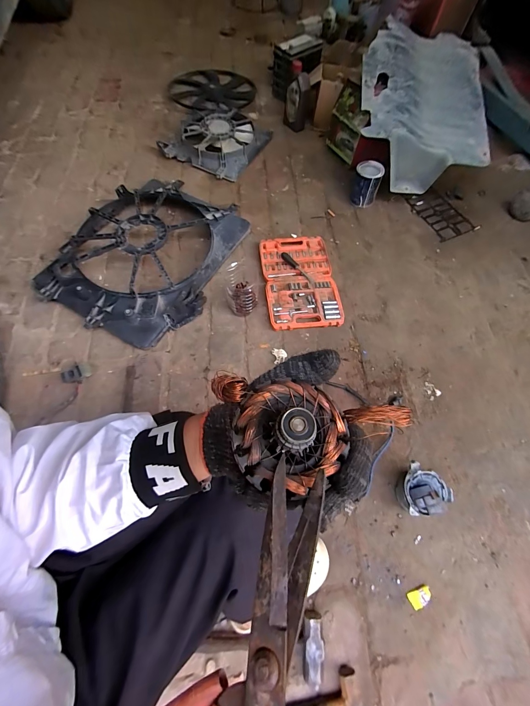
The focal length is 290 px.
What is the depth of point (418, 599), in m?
0.673
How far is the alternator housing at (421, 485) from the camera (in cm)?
73.4
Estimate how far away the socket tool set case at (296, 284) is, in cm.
103.9
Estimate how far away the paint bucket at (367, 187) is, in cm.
117.9
